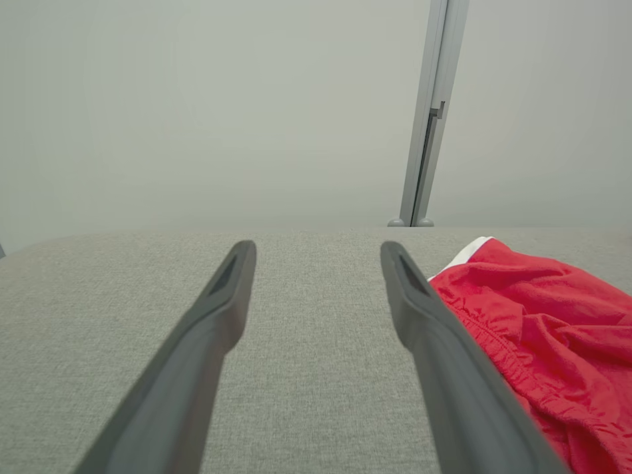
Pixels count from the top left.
what's the real distance the spot at pixel (555, 197) to the spot at pixel (537, 286)
Report lengths in inches. Round it.
roughly 25 inches
quick check: the spot at pixel (537, 286) or the spot at pixel (232, 184) closer to cam?
the spot at pixel (537, 286)
camera to the spot at pixel (206, 165) distance pls
Report lengths in inches. Round it.
roughly 28 inches
How much distance separates the camera from the spot at pixel (234, 186) (inches)? Round it.
roughly 29 inches
Out of the spot at pixel (73, 54) and the spot at pixel (555, 197), which one is the farther away?
the spot at pixel (555, 197)
So how far away from us is the spot at pixel (382, 203) in this picture (inches)? Round it.
roughly 30 inches
Tell me the distance between the spot at pixel (382, 203) and the spot at pixel (73, 54). Report lengths in inches. Round it.
roughly 27 inches
dist the spot at pixel (206, 165) to the spot at pixel (234, 186) (inches)? Round it.
roughly 3 inches
